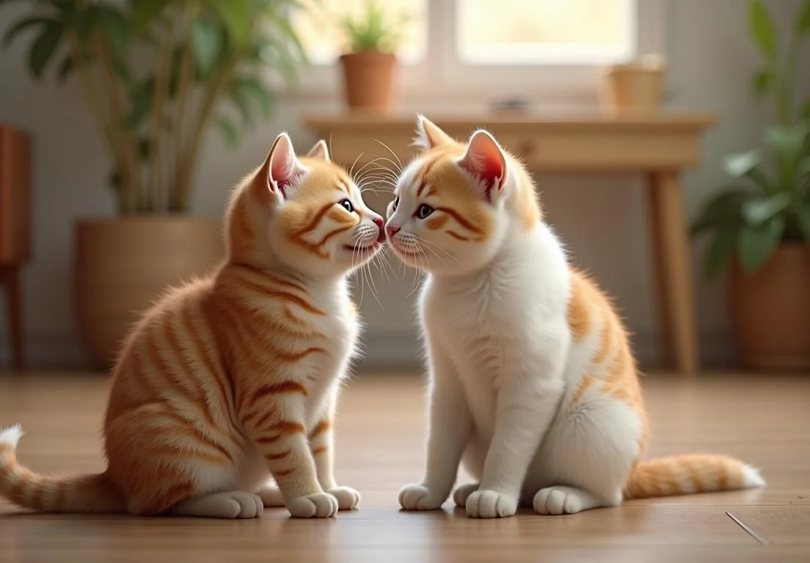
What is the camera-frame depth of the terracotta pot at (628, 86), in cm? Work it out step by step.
Opposite edges: (601, 82), (663, 82)
True span across the view: about 22.4 cm
Apparent span = 663 - 601 = 62 px
Focal length: about 1000 px
Distance from the camera = focal length * true span / apparent span = 1000 * 22.4 / 62 = 361.3 cm
